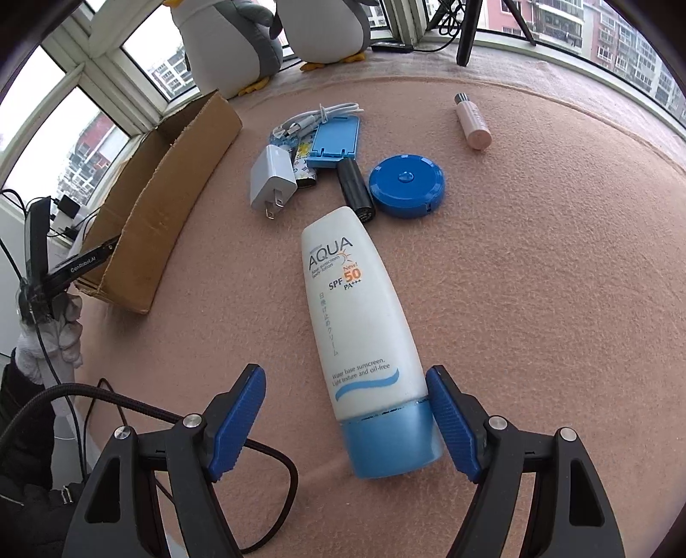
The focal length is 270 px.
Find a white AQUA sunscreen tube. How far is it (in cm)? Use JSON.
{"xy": [372, 371], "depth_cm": 10.3}
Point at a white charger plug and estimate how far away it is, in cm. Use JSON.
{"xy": [272, 179], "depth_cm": 16.3}
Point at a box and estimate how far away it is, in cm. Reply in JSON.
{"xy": [155, 190], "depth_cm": 18.0}
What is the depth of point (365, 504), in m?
0.11
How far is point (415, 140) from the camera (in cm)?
18.2
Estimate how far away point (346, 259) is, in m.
0.13
